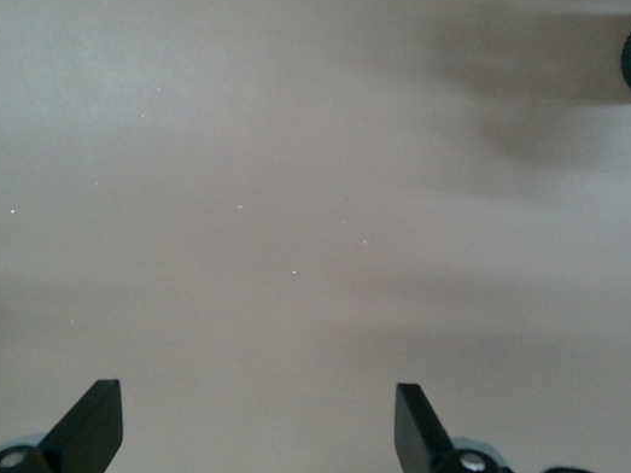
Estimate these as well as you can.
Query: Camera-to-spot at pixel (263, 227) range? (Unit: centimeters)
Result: Around 54.2 centimetres.
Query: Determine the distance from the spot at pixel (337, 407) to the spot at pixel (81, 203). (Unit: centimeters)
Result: Around 39.3 centimetres.
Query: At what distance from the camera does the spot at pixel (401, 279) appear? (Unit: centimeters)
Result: Around 56.0 centimetres.
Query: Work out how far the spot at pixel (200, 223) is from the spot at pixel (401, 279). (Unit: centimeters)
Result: Around 24.4 centimetres.
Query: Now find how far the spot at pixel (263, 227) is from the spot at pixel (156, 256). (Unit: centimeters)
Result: Around 13.1 centimetres.
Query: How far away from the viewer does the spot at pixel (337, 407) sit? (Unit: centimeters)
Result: Around 58.4 centimetres.
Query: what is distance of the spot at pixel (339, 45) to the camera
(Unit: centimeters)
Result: Around 51.1 centimetres.
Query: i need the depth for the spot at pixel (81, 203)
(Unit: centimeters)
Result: Around 52.7 centimetres.
